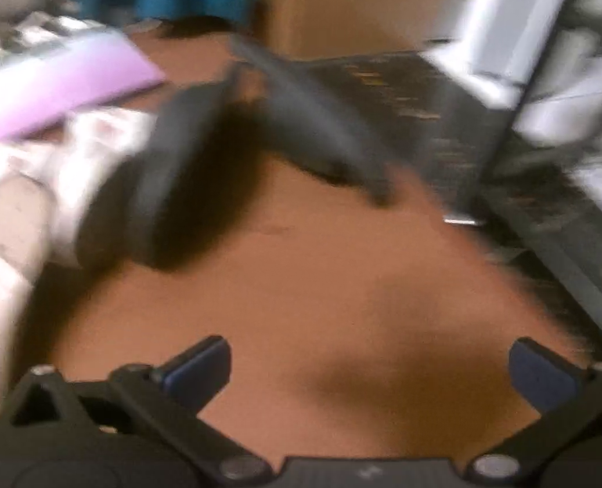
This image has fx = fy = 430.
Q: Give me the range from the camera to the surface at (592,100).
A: About 795 mm from the camera.
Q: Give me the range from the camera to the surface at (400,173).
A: About 486 mm from the camera.
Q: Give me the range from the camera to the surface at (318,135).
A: About 403 mm from the camera.
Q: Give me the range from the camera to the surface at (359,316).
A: About 357 mm from the camera.
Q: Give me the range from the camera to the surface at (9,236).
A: About 251 mm from the camera.
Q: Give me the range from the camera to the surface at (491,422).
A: About 302 mm from the camera.
